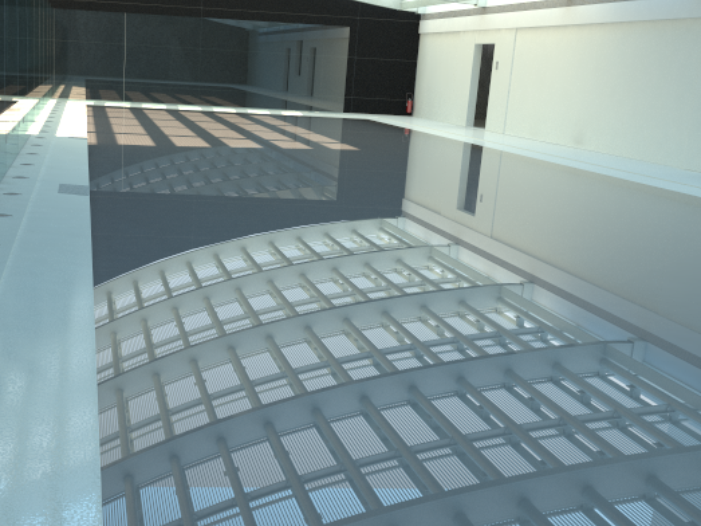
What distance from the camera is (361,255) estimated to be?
9930 millimetres

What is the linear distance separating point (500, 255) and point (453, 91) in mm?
26825

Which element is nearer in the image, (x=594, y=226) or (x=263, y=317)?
(x=263, y=317)

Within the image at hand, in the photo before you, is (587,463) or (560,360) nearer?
(587,463)

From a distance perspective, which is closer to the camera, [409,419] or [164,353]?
[409,419]

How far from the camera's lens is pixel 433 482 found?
4416 millimetres

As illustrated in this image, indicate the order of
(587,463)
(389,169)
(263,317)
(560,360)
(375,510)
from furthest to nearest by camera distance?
1. (389,169)
2. (263,317)
3. (560,360)
4. (587,463)
5. (375,510)

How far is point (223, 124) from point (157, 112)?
4.99 m

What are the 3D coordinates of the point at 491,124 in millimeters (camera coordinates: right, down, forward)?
(3748, -3644, 33185)

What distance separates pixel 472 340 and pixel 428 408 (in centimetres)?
160

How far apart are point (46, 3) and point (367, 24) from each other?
539 inches

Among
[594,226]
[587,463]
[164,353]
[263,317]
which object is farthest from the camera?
[594,226]

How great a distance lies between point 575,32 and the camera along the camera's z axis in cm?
2818

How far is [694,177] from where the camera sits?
20.7 m

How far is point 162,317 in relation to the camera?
6.97 meters

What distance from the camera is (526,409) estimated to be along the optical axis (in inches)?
218

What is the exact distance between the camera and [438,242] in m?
11.1

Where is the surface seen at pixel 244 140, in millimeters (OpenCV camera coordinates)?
(-2125, -2399, 23864)

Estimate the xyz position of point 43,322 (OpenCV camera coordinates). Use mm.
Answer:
(-1732, 325, 6524)

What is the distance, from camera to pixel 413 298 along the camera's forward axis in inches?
321

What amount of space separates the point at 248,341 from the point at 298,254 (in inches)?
130

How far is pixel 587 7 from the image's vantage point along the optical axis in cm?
2745

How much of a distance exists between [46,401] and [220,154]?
1491cm
